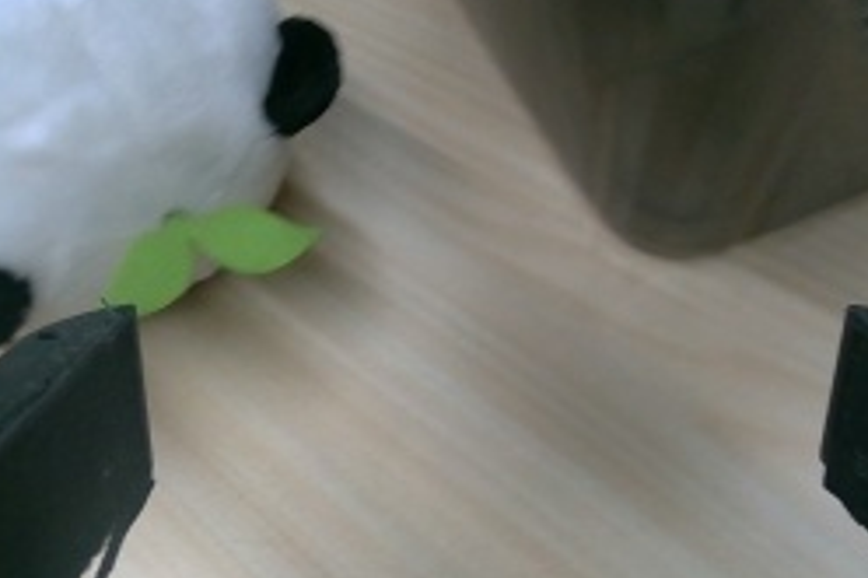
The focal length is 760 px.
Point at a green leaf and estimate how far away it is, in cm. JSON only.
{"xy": [211, 253], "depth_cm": 19.5}
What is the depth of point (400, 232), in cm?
24.0
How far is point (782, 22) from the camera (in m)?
0.141
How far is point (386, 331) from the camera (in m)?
0.223
